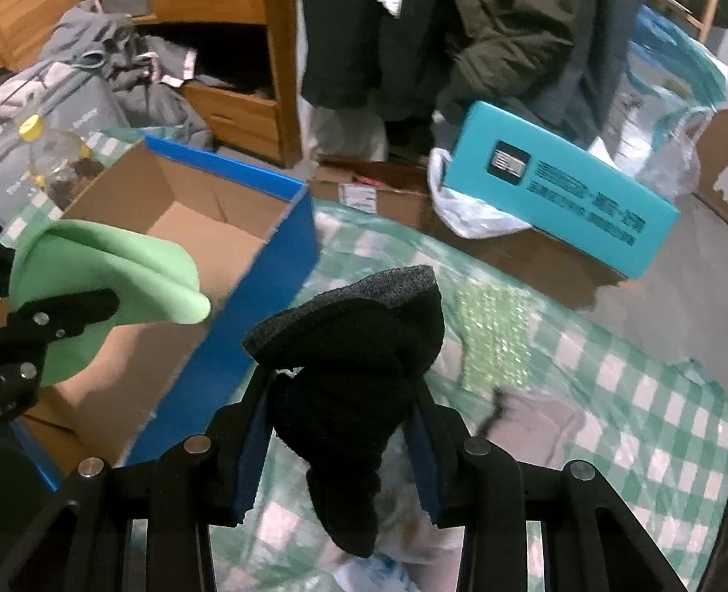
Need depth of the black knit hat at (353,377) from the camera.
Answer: 9.9 centimetres.
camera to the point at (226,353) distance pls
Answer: 25.8 centimetres.
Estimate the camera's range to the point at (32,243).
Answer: 10.8 centimetres.
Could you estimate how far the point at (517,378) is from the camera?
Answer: 32.2 centimetres.
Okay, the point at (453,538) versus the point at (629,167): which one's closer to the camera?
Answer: The point at (453,538).
